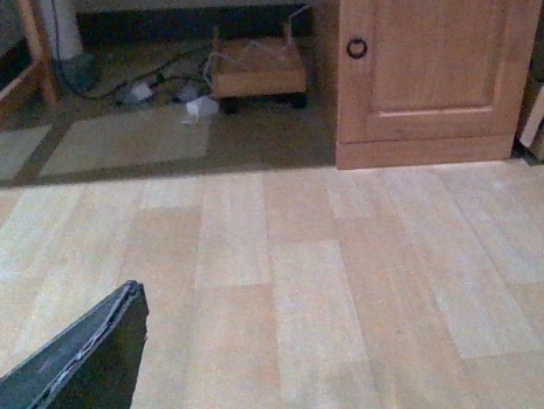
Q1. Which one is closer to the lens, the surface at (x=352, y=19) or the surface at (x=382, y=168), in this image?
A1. The surface at (x=352, y=19).

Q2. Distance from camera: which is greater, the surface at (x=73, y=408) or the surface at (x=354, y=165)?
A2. The surface at (x=354, y=165).

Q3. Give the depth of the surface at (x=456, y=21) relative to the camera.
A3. 1.058 m.

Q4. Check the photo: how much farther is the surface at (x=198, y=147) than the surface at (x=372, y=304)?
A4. 0.485 m.

